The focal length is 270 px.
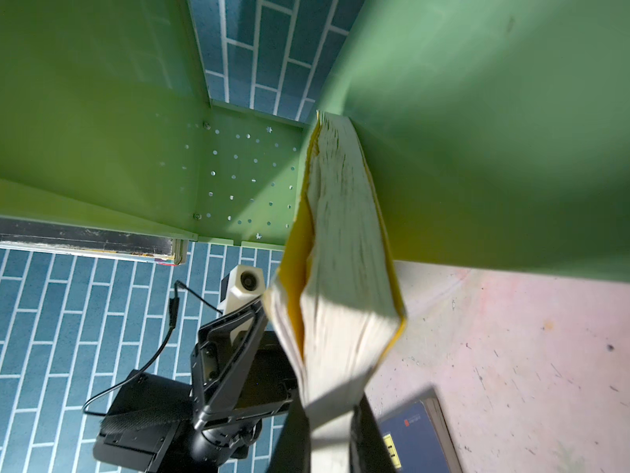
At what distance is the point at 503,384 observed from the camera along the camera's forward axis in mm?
198

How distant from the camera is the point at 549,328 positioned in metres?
0.172

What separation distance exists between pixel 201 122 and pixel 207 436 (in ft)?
1.191

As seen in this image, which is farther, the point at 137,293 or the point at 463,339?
the point at 137,293

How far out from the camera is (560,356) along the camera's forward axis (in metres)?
0.165

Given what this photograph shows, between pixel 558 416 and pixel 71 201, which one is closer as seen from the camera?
pixel 71 201

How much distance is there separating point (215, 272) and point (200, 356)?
0.538m

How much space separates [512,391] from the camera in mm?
191

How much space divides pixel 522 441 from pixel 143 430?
30.8cm

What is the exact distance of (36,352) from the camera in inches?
23.44

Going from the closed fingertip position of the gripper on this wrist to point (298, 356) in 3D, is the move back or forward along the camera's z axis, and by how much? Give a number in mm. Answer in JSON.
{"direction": "back", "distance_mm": 21}

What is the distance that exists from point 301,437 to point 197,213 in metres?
0.380

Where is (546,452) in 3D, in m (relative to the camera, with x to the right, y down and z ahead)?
(0.153, 0.133, 0.164)

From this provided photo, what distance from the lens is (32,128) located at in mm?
89

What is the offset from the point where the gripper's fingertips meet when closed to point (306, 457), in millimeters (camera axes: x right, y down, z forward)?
(-5, -3, -29)

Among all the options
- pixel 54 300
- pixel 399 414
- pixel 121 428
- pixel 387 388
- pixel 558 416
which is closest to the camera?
pixel 558 416

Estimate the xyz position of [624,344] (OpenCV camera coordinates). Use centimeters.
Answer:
(17.0, 5.5, 13.6)

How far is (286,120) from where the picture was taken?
436mm

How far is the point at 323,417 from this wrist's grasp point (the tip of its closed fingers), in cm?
2.2

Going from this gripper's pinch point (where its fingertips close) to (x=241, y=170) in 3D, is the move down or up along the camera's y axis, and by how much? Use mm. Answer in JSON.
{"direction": "up", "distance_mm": 149}

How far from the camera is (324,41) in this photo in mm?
365

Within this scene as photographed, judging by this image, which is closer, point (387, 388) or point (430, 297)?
point (430, 297)

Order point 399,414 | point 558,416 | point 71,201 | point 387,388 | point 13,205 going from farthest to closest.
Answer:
point 387,388 > point 399,414 > point 558,416 > point 71,201 > point 13,205

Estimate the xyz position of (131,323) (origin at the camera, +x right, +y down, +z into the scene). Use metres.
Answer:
(-0.440, 0.198, 0.653)

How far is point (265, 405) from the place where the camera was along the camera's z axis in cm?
21.3

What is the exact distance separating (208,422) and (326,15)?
1.376 feet

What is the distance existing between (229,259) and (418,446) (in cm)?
60.7
